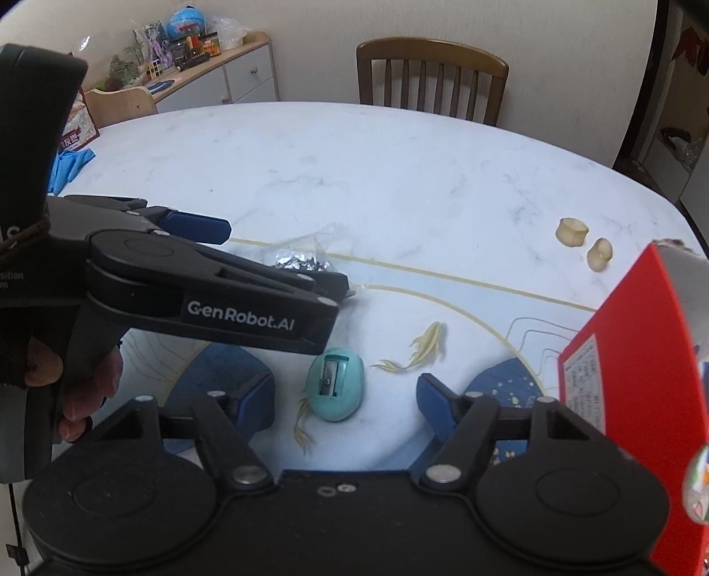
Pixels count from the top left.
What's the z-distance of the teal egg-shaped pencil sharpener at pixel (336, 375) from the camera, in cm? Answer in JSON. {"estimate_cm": 16.9}
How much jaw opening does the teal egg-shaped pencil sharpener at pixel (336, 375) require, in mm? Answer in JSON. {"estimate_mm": 30}
